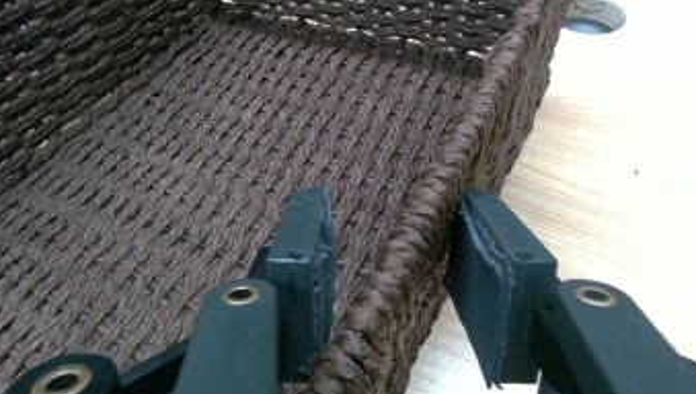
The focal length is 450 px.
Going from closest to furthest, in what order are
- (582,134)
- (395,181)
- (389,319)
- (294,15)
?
1. (389,319)
2. (395,181)
3. (582,134)
4. (294,15)

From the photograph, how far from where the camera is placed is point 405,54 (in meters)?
0.28

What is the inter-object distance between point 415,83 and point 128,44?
0.19 metres

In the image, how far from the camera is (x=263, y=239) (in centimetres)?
21.0

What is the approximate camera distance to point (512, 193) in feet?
0.76

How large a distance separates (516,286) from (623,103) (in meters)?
0.24

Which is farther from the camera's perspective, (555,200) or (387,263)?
(555,200)

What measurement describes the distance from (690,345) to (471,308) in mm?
150

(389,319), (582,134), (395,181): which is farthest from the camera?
(582,134)

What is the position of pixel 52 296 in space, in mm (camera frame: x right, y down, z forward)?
(-138, 46, 209)

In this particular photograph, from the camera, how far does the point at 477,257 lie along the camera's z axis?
0.08m

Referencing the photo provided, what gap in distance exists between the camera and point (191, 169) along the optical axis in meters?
0.25

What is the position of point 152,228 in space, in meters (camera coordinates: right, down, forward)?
(-0.098, 0.016, 0.225)

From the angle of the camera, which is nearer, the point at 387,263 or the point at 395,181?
the point at 387,263

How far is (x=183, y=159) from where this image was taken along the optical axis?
0.25m

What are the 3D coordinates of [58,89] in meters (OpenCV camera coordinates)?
(-0.172, -0.064, 0.266)

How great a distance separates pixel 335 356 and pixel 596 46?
0.31 meters

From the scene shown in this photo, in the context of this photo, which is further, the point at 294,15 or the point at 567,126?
the point at 294,15

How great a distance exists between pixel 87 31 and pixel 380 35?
7.04 inches

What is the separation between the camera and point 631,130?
0.25 m

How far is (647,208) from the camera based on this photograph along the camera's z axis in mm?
217

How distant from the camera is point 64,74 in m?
0.27

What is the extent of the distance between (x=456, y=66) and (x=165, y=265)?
0.20 meters
